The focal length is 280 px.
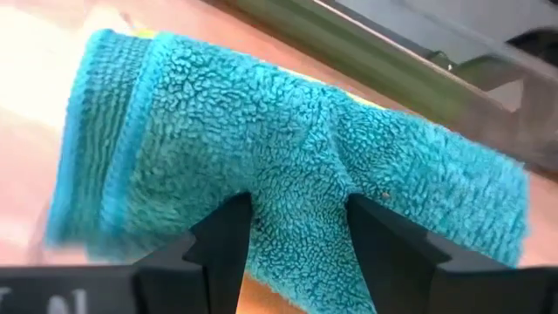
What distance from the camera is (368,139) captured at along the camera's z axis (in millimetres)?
101

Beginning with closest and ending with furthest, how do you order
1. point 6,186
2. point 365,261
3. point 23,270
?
point 23,270
point 365,261
point 6,186

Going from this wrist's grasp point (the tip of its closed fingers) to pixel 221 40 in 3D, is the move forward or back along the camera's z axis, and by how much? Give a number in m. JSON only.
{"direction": "forward", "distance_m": 0.054}

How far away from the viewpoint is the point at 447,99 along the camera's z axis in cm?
16.9

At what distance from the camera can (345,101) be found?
4.07 inches

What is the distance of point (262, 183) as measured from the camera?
102 millimetres

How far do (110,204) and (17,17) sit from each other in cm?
12.8

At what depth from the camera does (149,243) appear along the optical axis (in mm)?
101

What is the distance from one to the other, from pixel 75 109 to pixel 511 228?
154mm

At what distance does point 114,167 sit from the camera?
9.4 centimetres

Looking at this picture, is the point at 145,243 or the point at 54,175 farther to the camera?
the point at 54,175

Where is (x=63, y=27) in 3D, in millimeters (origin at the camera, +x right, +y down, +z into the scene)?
(-115, -70, 149)

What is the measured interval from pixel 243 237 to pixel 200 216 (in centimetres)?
2.6

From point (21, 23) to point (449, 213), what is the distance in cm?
21.9

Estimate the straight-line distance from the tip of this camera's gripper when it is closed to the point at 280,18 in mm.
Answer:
112

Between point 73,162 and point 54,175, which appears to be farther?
point 54,175

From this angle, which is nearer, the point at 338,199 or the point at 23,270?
the point at 23,270

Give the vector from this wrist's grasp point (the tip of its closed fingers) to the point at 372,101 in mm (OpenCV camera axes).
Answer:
(47, -53, 66)

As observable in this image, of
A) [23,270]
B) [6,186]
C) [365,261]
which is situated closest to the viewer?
[23,270]

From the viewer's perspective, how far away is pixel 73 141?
92mm

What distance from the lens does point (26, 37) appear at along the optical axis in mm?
145

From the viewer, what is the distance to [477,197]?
0.101 m

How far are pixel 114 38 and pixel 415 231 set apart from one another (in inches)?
4.41

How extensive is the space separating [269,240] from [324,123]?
0.047 m

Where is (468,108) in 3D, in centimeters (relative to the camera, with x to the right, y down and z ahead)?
(11.5, -3.0, 17.1)

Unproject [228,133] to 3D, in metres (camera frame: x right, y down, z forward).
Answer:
(-0.017, -0.008, 0.097)

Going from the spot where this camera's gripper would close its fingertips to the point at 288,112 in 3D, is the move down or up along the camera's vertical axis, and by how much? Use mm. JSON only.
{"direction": "up", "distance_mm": 34}
